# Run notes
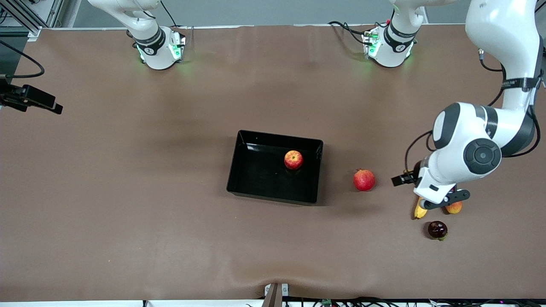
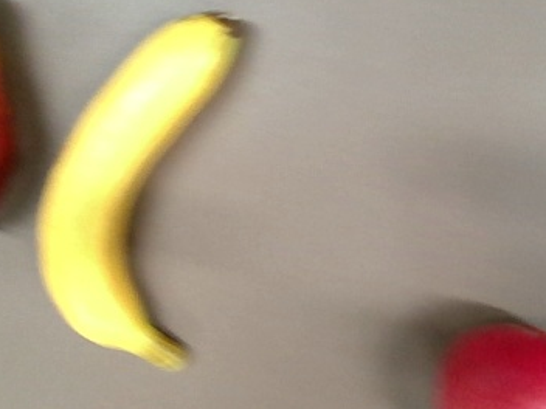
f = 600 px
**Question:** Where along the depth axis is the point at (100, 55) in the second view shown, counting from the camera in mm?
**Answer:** 326 mm

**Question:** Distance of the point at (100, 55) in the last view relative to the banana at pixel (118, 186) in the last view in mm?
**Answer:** 74 mm

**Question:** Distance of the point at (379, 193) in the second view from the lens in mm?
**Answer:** 312 mm

